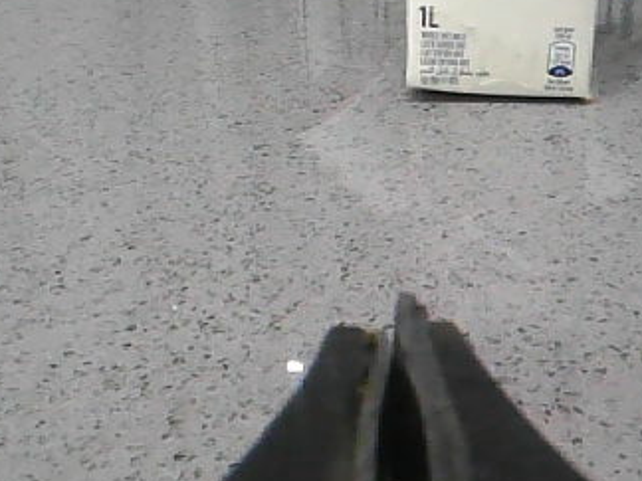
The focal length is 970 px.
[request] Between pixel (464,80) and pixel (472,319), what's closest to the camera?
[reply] It looks like pixel (472,319) is nearer.
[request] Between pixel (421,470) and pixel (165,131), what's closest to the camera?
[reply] It looks like pixel (421,470) is nearer.
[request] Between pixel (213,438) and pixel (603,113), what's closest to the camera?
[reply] It looks like pixel (213,438) is nearer.
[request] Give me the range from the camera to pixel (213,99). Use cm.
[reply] About 40.7 cm from the camera.
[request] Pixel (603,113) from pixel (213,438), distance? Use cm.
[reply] approx 21.9 cm
